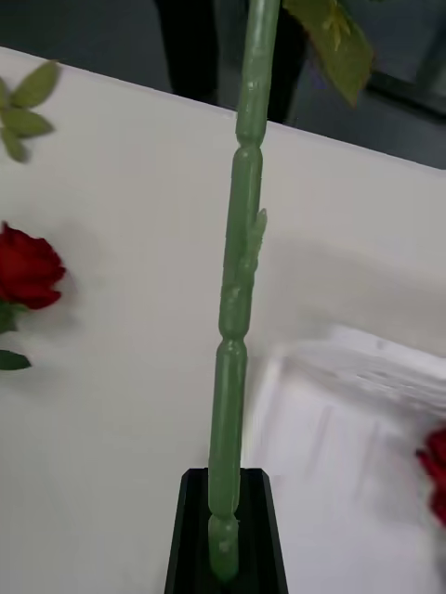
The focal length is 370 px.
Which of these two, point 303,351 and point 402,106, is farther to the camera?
point 402,106

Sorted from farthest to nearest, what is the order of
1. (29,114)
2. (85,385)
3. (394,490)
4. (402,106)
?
1. (402,106)
2. (29,114)
3. (85,385)
4. (394,490)

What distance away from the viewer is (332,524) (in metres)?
0.330

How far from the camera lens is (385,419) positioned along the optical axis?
34.3 cm

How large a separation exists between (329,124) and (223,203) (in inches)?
40.83

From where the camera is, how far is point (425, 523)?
324 millimetres

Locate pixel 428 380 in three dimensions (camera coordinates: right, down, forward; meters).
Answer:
(0.149, 0.059, 0.257)

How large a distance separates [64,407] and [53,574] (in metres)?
0.156

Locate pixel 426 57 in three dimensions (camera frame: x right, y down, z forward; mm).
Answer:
(720, -835, 1247)

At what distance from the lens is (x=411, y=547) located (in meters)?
0.322

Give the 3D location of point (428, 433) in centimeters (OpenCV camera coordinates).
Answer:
(19.6, 12.7, 33.7)

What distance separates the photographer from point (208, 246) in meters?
0.396

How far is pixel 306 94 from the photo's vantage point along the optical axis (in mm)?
1260

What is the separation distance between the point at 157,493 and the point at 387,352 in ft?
0.839

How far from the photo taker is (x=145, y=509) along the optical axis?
1.156 ft

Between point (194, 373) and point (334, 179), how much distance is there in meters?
0.259

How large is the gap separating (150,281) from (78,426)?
0.546 feet

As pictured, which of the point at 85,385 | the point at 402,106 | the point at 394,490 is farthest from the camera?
the point at 402,106

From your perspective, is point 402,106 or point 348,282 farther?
point 402,106

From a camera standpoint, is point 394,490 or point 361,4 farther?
point 361,4

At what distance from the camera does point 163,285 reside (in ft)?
1.285

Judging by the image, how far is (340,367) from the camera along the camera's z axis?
1.090 feet

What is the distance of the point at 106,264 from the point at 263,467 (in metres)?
0.264
